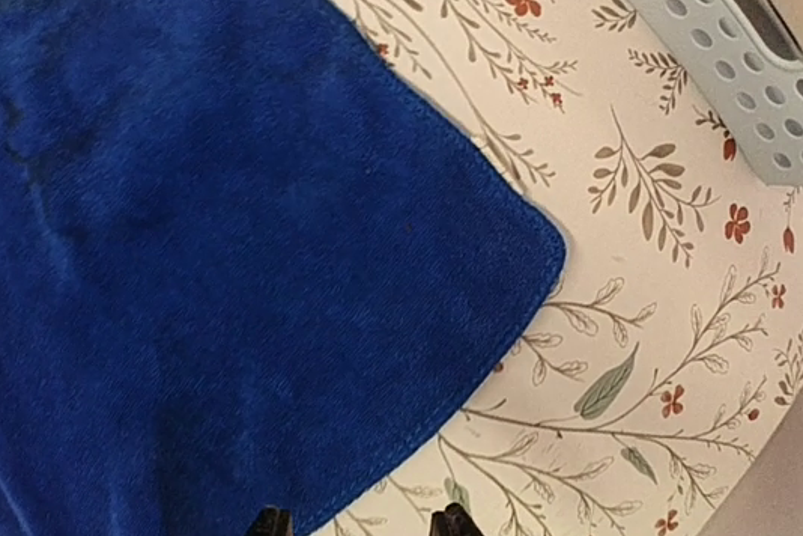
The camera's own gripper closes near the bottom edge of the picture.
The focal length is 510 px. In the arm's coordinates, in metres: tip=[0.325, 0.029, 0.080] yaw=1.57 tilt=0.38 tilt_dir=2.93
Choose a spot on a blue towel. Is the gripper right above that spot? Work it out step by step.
Blue towel: pixel (196, 271)
Spot straight below the gripper: (342, 410)
Error right in the picture ≈ -0.044 m
Error up in the picture ≈ 0.047 m
Picture right, in the arm's axes = (cos(yaw), sin(yaw)) = (cos(1.57), sin(1.57)) = (0.001, 1.000)
Picture up, in the arm's axes = (-sin(yaw), cos(yaw)) = (-1.000, 0.001)
Move = error right × picture right + error up × picture up = -0.044 × (0.001, 1.000) + 0.047 × (-1.000, 0.001) = (-0.047, -0.044) m
Target = tip + move = (0.325, 0.029) + (-0.047, -0.044) = (0.278, -0.015) m
Distance to move = √((-0.047)² + (-0.044)²) = 0.064 m
Lined up (within 0.02 m)? 0.064 ≥ 0.02, so no
